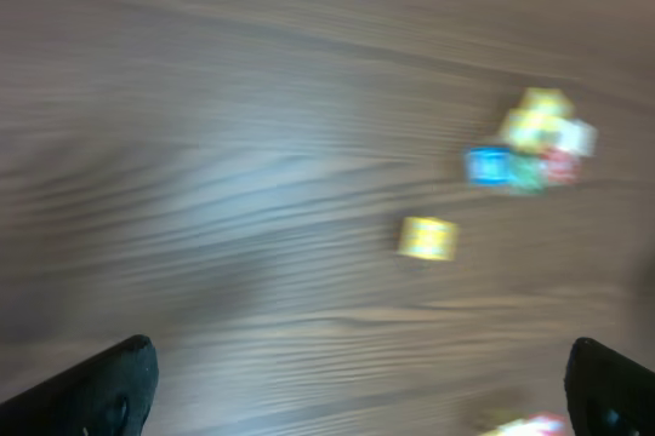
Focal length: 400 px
The distance from the fingertips to the yellow-faced block at (428, 241) is 220 mm.
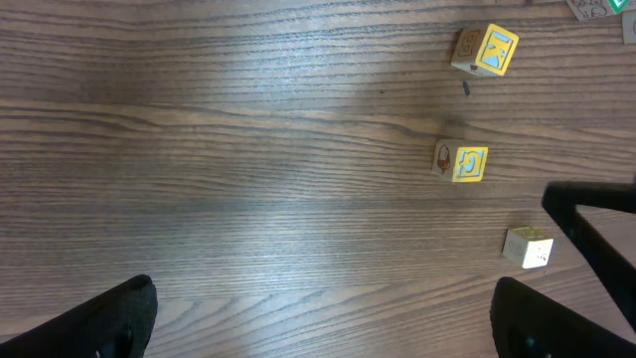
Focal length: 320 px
The distance from the fingertips to the yellow-faced block at (460, 158) is 209 mm.
